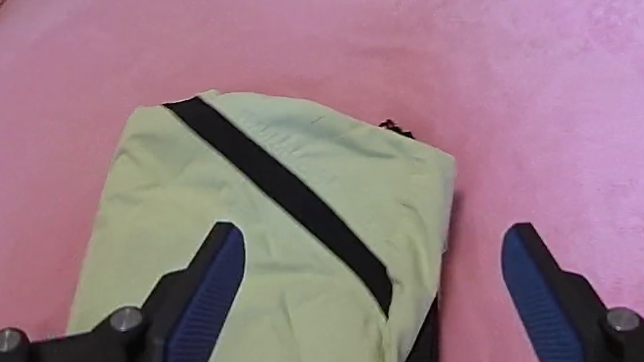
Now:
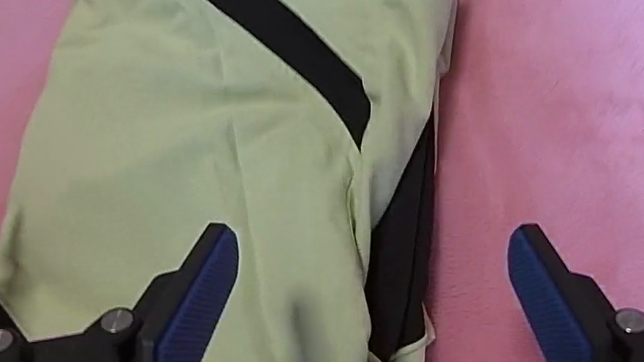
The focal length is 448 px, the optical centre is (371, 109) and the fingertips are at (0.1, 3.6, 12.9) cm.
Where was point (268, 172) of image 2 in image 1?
[317, 331]
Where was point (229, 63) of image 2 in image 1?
[275, 241]
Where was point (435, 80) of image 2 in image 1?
[439, 266]
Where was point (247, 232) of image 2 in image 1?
out of view
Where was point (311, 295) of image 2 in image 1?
out of view
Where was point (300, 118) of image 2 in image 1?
[338, 291]
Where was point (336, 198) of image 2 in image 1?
[373, 354]
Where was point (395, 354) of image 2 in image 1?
out of view
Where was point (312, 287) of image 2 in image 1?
out of view
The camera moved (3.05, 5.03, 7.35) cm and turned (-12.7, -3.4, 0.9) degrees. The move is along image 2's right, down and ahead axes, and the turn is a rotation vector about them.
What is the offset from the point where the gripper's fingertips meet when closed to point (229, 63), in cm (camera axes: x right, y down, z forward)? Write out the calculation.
Same point in image 1: (275, 241)
Lens distortion: small
With the camera's turn undone = (275, 241) rotated by (12.7, 3.4, -0.9) degrees = (307, 138)
Parallax in x = 307 - 229 = 78 px
Pixels from centre = 307 - 371 = -64 px
Depth = (focal length · move right - pixels from centre · move ahead) / parallax = (448 · 3.05 - (-64) · 7.35) / 78 = (1366.4 - (-470.4)) / 78 = 1836.8 / 78 = 23.5 cm
Right of the camera ≈ -7.8 cm
Down from the camera ≈ -2.5 cm
From the fingertips = (right, down, depth) - fingertips = (-7.8, -2.5, 23.5) - (0.1, 3.6, 12.9) = (-7.9, -6.1, 10.6) cm
Between the fingers? no
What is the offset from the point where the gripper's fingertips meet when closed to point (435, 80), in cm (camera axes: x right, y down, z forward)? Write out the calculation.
Same point in image 1: (439, 266)
Lens distortion: too large to triangulate
Depth by eye ≈ 20.1 cm
Right of the camera = (x - centre x) · depth / focal length = (435 - 371) · 20.1 / 448 = 2.9 cm
Down from the camera = (y - centre y) · depth / focal length = (80 - 109) · 20.1 / 448 = -1.3 cm
From the fingertips = (right, down, depth) - fingertips = (2.9, -1.3, 20.1) - (0.1, 3.6, 12.9) = (2.8, -4.9, 7.2) cm
Between the fingers? no
